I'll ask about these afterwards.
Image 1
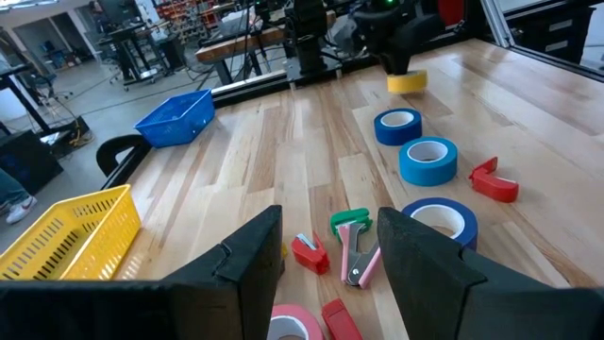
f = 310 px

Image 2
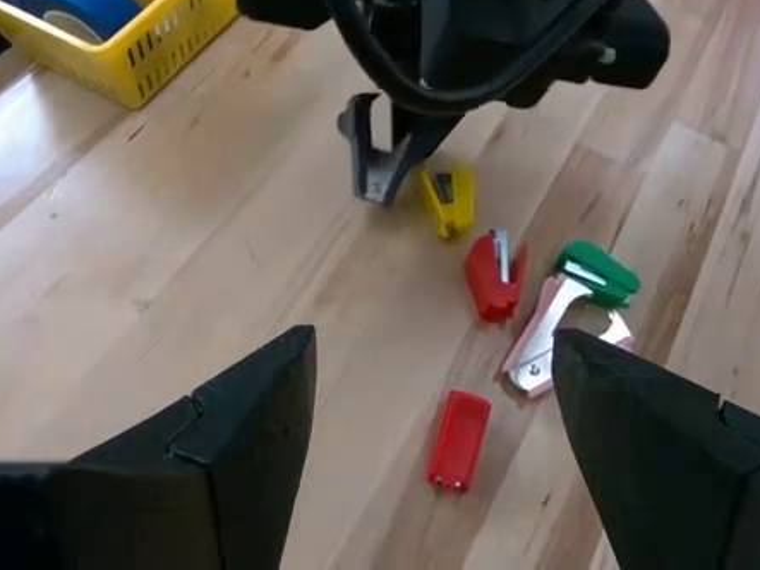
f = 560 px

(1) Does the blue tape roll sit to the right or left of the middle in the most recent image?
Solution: left
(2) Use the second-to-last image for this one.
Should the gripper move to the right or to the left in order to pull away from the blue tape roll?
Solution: left
